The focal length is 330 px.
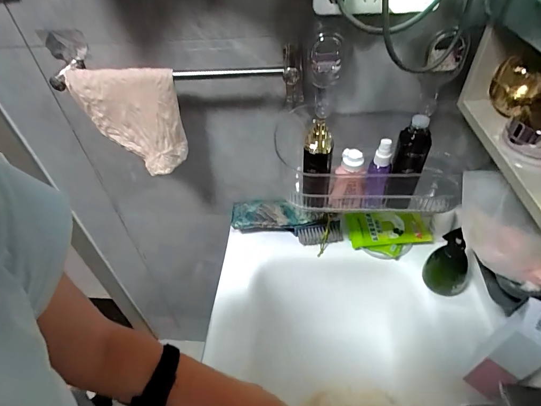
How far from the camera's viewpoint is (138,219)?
2.619 feet

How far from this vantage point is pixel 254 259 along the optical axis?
2.229 feet

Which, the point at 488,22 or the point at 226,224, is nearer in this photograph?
the point at 488,22

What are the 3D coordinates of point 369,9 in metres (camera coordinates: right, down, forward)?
(0.133, -0.260, 0.440)

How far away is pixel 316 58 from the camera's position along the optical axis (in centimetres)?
49.2

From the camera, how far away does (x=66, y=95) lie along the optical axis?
57.3 centimetres

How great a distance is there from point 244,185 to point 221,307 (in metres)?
0.25

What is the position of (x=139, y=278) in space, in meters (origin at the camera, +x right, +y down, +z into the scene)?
(-0.367, 0.209, 0.908)

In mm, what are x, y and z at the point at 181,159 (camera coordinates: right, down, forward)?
(-162, -79, 585)

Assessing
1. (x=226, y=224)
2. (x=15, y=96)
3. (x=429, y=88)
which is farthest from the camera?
(x=226, y=224)

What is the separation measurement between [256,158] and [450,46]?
13.54 inches

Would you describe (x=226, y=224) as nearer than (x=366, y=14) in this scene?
No

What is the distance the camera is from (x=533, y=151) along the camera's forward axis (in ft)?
1.33

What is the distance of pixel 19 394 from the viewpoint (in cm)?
18.7

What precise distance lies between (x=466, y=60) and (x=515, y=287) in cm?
31.5

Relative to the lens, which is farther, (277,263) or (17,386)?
(277,263)

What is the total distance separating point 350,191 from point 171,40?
0.37m

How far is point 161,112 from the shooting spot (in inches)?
20.30

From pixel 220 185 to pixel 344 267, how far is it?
11.97 inches

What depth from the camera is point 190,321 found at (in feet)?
3.19

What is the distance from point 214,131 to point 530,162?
18.36 inches

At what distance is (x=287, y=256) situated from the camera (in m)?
0.68

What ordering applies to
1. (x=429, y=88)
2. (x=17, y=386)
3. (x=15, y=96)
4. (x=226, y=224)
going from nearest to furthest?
1. (x=17, y=386)
2. (x=429, y=88)
3. (x=15, y=96)
4. (x=226, y=224)
